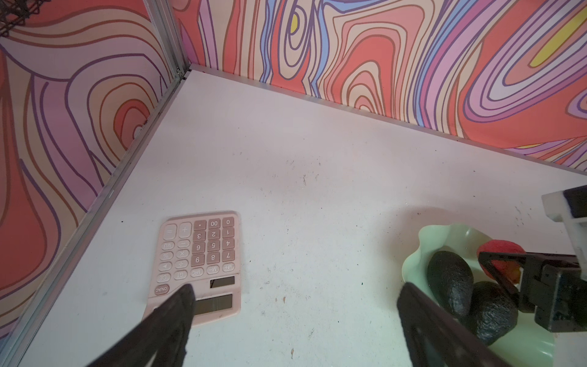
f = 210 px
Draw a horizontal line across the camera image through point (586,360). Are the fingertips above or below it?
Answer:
Above
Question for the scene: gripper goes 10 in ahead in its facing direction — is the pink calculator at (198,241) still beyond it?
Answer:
No
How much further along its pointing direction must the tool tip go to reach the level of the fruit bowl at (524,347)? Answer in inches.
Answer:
4.1 in
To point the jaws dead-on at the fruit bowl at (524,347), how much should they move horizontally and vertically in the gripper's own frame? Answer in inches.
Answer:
Right: 13.7 in, down: 10.3 in
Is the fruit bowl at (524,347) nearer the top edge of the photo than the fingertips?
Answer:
No
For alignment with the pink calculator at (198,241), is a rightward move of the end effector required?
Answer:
No
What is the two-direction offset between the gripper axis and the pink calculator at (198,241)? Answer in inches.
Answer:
Left: 5.7 in, down: 5.2 in
